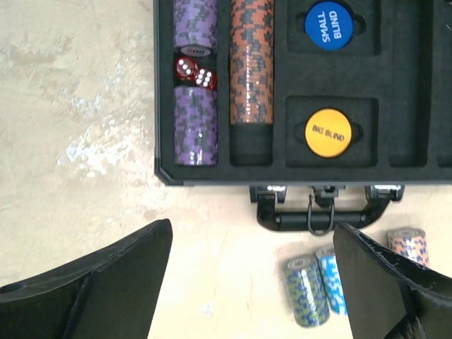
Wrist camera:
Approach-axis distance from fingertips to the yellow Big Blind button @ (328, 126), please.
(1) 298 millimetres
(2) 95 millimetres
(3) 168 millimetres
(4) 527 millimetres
3
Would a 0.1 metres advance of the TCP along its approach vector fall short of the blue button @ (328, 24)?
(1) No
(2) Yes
2
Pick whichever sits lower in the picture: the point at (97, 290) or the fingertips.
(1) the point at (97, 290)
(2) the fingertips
1
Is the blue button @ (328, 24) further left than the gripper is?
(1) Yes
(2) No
2
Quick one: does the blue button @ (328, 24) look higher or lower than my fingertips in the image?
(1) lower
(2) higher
2
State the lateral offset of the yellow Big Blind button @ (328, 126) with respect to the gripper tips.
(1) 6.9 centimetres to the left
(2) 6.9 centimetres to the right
2
